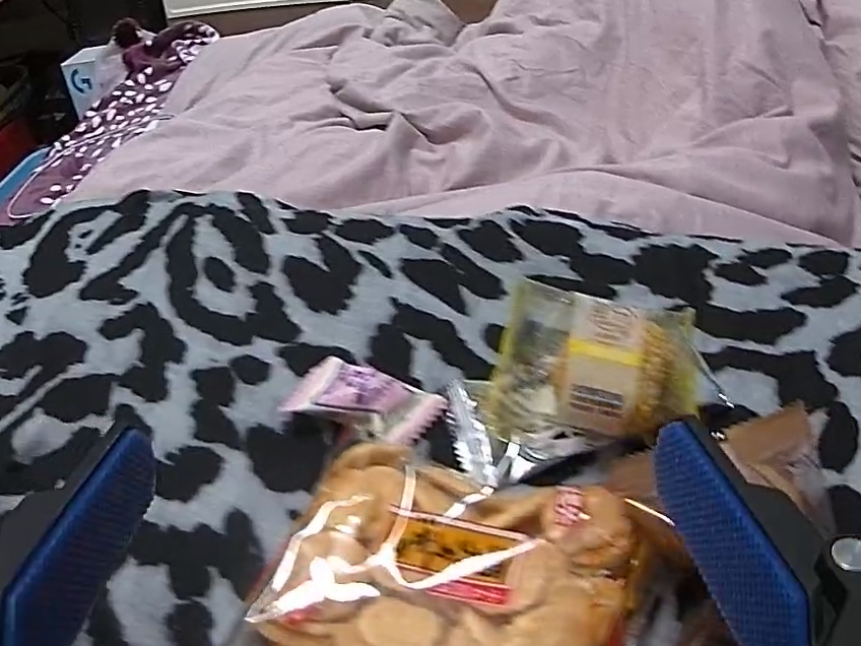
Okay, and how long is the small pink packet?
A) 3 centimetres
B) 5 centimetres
B)
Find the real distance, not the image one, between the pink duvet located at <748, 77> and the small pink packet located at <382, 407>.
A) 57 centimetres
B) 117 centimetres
A)
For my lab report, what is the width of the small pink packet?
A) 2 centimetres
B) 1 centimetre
A)
